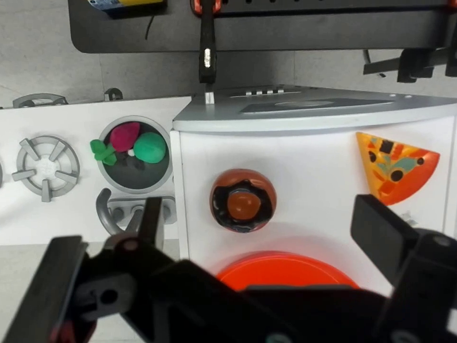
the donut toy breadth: 2 inches
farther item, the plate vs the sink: the sink
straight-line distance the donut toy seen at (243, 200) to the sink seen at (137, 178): 19 inches
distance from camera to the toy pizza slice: 12 inches
